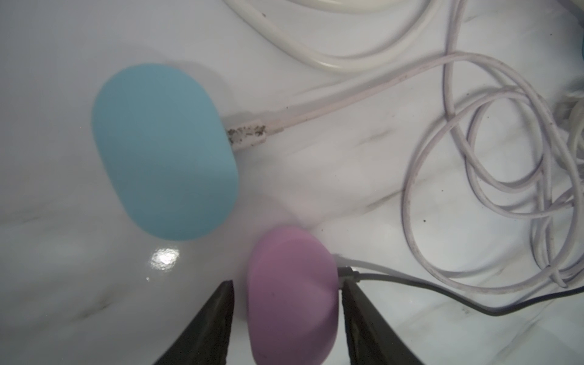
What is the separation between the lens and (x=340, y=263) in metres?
0.116

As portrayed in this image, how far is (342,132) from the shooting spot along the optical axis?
0.363 ft

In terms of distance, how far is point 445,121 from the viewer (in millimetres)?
129

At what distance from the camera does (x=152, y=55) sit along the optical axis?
8.7 cm

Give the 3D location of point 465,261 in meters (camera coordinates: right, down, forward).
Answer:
(0.121, 0.054, 0.141)

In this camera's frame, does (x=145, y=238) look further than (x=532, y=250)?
No

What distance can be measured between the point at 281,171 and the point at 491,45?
16.1 centimetres

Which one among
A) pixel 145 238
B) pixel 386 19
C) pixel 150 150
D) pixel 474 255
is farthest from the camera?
pixel 474 255

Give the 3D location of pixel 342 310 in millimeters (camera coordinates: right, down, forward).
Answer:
(30, 69, 114)

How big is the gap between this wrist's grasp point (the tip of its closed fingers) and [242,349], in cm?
4.1

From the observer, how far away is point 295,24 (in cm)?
10.1

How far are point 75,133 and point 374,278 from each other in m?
0.160

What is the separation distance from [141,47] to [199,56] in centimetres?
2.3

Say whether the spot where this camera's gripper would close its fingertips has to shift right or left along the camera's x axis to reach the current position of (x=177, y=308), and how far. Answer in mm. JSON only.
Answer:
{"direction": "left", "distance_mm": 52}

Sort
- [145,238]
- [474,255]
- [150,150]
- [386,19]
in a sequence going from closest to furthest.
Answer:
[150,150] → [145,238] → [386,19] → [474,255]

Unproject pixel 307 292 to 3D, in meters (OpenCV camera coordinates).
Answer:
(0.007, 0.043, 0.082)

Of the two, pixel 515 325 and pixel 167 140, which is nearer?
pixel 167 140

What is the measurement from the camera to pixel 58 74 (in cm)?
7.9

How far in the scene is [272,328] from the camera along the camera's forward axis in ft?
0.256

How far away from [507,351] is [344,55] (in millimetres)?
239

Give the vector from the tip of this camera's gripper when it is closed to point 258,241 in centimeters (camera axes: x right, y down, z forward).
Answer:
(-1.5, -2.0, 0.7)

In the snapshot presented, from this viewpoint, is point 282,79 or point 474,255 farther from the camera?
point 474,255

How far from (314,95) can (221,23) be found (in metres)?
0.052

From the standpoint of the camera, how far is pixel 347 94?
0.110 metres

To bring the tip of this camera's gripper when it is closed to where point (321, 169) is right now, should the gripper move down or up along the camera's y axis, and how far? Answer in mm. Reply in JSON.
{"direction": "up", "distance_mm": 55}

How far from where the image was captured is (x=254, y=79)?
0.098m

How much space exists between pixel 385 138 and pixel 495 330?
0.166m
